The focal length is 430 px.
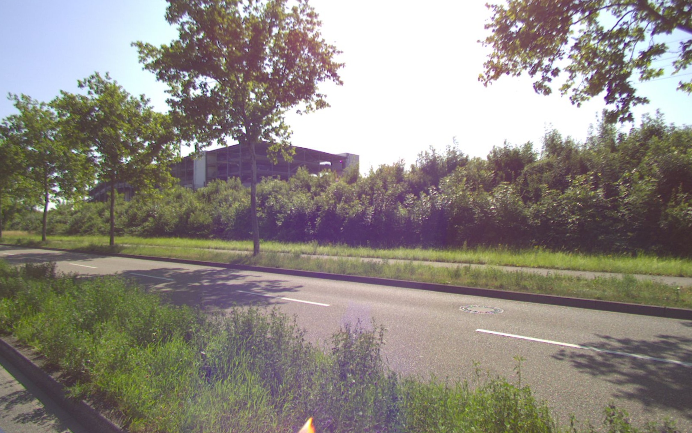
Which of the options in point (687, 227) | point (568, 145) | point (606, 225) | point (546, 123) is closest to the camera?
point (687, 227)

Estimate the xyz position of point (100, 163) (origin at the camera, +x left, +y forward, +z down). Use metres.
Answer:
(16.71, 28.28, -3.49)

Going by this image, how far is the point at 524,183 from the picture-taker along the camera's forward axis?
24.4 m

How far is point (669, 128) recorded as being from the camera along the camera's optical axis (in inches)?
921

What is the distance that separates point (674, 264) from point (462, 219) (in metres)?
10.5

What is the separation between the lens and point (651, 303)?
7594 mm

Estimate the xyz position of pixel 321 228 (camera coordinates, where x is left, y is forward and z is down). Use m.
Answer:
(1.72, 28.94, 0.78)

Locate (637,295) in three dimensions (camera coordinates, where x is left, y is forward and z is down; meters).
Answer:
(-5.27, 8.02, 1.40)

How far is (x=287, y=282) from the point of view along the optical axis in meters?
11.3

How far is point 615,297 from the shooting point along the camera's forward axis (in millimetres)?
8012

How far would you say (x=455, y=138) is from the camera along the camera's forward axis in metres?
31.1

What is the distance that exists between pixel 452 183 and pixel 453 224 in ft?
10.9

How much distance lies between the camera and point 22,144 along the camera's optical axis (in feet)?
116

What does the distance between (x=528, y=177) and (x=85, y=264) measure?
76.3ft

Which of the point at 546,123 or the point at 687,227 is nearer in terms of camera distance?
the point at 687,227

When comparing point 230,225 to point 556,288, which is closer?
point 556,288

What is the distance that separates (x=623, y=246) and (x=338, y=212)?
625 inches

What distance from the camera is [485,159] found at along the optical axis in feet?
90.6

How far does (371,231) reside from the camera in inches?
1052

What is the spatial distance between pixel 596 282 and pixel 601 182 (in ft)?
39.7

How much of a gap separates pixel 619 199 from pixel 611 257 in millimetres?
5367

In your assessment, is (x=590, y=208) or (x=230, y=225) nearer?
(x=590, y=208)

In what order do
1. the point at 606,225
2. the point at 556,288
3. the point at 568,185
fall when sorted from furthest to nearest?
the point at 568,185 → the point at 606,225 → the point at 556,288
